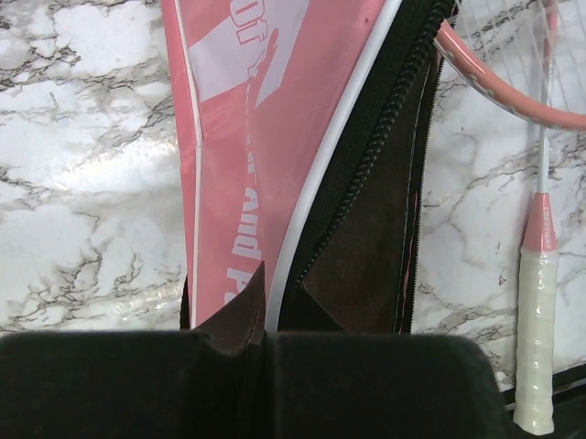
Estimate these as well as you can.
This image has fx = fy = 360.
the spot at pixel 55,130 camera range:
0.232m.
the spot at pixel 62,336 distance from viewpoint:
0.034m.
nearer of the spot at pixel 237,408 and the spot at pixel 133,58:
The spot at pixel 237,408.
the spot at pixel 44,180 vs the spot at pixel 38,401 farther:
The spot at pixel 44,180.
